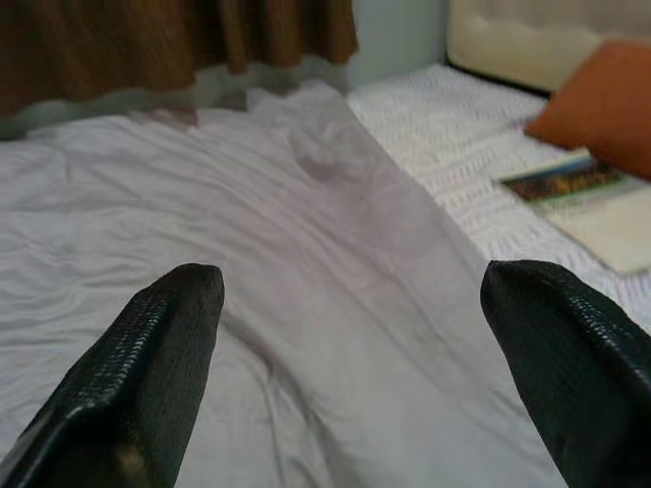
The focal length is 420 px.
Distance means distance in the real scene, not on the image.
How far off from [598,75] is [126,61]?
97.3 centimetres

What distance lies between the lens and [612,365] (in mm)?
61

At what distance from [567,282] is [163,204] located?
69.3 centimetres

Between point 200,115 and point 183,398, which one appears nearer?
point 183,398

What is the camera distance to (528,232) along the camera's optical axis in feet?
1.98

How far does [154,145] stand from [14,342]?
20.59 inches

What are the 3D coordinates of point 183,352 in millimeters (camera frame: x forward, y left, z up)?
(76, 27, -20)

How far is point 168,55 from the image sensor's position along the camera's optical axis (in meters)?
0.85

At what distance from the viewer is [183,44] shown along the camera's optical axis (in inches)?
33.78

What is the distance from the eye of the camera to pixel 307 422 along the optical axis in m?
0.36

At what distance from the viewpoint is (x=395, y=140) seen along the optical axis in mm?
890

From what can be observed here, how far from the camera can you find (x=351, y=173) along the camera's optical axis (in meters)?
0.66

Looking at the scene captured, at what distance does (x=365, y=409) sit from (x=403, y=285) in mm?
166

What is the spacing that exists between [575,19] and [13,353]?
1.15 m

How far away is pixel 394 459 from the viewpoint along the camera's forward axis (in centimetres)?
32.3

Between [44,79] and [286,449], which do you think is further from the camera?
[44,79]

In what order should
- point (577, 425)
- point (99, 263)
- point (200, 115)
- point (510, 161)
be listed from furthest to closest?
point (200, 115) > point (510, 161) > point (99, 263) > point (577, 425)

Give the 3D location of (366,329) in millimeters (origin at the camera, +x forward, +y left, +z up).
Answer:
(420, -39, -88)

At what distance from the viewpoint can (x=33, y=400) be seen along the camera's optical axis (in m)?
0.41

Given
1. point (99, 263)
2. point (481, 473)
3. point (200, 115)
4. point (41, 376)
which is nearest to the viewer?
point (481, 473)

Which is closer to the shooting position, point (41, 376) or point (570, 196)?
point (41, 376)

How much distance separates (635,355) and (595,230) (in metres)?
0.64

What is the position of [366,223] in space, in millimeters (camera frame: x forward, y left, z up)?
(587, -54, 29)
